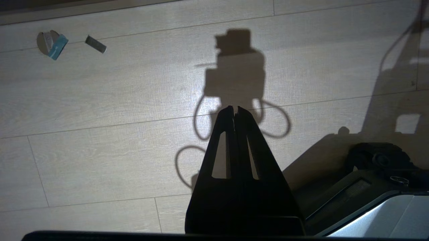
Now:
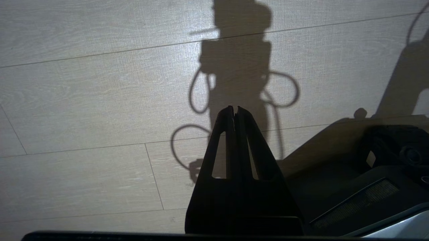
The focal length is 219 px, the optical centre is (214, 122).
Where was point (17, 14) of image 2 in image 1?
[65, 95]
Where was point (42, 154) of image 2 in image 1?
[62, 206]
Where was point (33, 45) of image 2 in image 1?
[72, 116]
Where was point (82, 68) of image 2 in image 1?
[108, 134]
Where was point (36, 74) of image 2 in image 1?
[70, 139]
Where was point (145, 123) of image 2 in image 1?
[156, 179]
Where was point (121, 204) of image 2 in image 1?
out of view
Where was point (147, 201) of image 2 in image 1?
out of view
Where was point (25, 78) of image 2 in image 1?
[61, 142]
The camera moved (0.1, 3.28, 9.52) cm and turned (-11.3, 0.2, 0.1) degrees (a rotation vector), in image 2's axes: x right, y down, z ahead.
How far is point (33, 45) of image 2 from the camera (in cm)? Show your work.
Same point in image 1: (72, 116)
Lens distortion: small
Corrected for the turn = (72, 116) rotated by (11.3, -0.2, -0.1) degrees = (67, 72)
Shift in x = 67 - 33 = 34 px
Pixels from centre = 67 - 214 = -147 px
Depth = (focal length × move right - pixels from centre × move ahead) / shift = (219 × 0.1 - (-147) × 9.52) / 34 = (21.9 - (-1399.44)) / 34 = 1421.34 / 34 = 41.8 cm
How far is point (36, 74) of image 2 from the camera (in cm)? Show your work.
Same point in image 1: (70, 139)
Lens distortion: small
Corrected for the turn = (70, 139) rotated by (11.3, -0.2, -0.1) degrees = (68, 96)
Shift in x = 68 - 36 = 32 px
Pixels from centre = 68 - 214 = -146 px
Depth = (focal length × move right - pixels from centre × move ahead) / shift = (219 × 0.1 - (-146) × 9.52) / 32 = (21.9 - (-1389.92)) / 32 = 1411.82 / 32 = 44.1 cm
